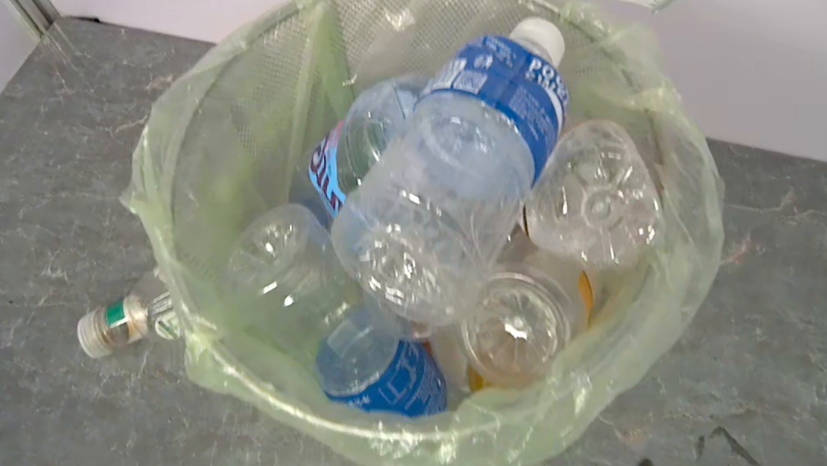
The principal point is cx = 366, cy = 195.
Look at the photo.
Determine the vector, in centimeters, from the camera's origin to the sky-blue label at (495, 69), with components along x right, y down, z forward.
(5.0, -4.9, 25.6)
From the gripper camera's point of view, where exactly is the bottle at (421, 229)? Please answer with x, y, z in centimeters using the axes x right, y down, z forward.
(1.4, 1.4, 20.9)
